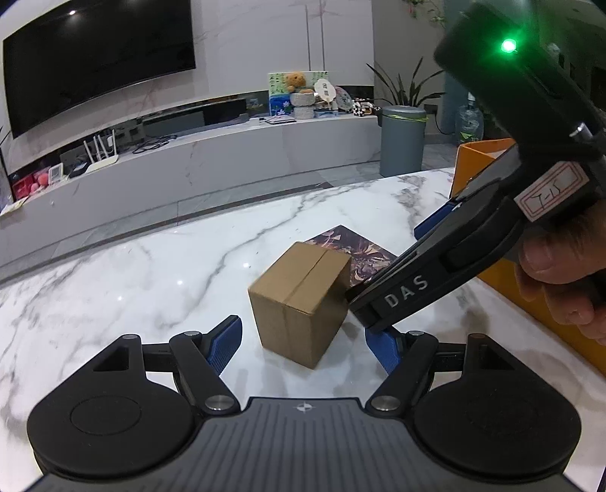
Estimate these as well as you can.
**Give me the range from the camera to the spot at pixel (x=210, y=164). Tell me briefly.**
Roughly 4.5 ft from the viewpoint.

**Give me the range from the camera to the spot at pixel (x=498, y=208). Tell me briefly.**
Roughly 0.3 ft from the viewpoint.

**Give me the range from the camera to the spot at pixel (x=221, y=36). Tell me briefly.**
Roughly 3.9 ft from the viewpoint.

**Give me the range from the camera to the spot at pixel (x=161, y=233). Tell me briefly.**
Roughly 1.1 ft from the viewpoint.

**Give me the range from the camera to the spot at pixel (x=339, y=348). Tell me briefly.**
Roughly 0.6 ft from the viewpoint.

